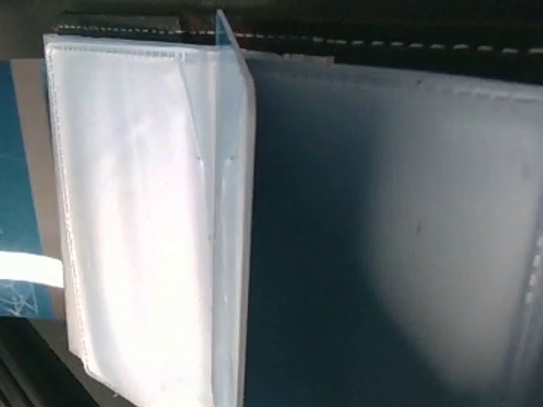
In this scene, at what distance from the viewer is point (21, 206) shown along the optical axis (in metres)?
0.173

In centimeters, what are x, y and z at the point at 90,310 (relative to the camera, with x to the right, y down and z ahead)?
(-4.9, 2.9, 15.0)

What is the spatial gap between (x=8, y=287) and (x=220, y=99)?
5.06 inches

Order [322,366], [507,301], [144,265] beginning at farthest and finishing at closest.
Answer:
[144,265], [322,366], [507,301]

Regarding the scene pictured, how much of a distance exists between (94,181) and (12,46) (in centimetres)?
8.8

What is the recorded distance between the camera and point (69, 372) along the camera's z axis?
8.94 inches

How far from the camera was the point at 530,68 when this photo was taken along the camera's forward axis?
7.2cm

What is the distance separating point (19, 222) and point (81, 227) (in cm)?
4.5

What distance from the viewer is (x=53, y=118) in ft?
0.452

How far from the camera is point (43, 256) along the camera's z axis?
17.9cm

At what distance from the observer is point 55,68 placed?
5.16 inches

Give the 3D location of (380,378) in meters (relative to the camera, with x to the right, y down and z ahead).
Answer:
(0.017, 0.027, 0.089)

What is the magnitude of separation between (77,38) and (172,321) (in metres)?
0.065

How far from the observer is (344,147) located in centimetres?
8.4

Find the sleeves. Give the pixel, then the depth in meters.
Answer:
(137, 199), 0.125 meters

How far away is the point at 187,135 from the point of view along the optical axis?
0.358ft

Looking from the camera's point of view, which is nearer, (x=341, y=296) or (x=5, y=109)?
(x=341, y=296)

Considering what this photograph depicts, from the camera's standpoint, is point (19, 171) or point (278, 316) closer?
point (278, 316)
